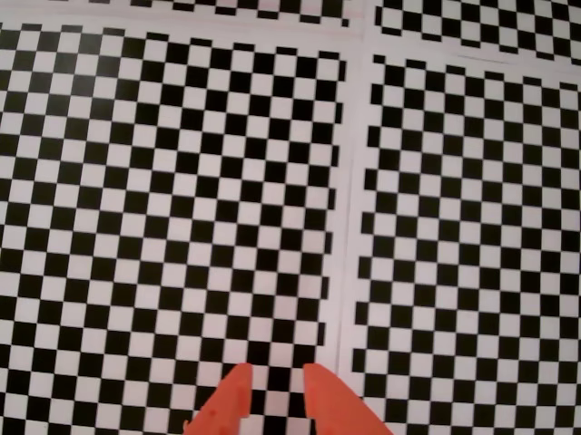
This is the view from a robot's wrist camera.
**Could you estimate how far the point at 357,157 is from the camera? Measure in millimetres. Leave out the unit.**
94

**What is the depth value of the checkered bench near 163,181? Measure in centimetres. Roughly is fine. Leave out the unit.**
9

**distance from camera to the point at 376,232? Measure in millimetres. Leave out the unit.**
94

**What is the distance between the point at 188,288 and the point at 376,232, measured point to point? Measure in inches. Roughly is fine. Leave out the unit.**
2

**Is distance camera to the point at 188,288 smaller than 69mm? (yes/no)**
No

